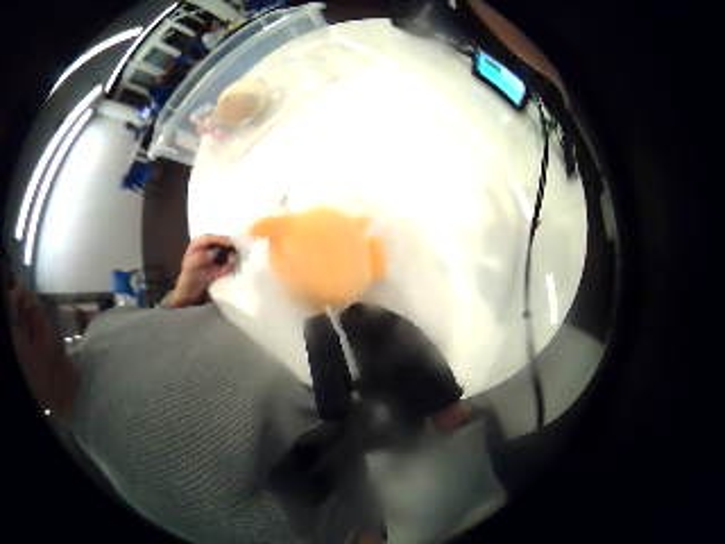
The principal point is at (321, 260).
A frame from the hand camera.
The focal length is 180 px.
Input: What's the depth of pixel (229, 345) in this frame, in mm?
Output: Around 264 mm
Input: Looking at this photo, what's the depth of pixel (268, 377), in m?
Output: Around 0.242 m
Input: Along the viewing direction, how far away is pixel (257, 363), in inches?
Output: Around 10.2 in
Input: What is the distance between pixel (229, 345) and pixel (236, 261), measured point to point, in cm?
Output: Around 15.9 cm
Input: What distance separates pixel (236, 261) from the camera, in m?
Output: Around 0.327 m
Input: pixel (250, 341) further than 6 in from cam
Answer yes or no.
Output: Yes
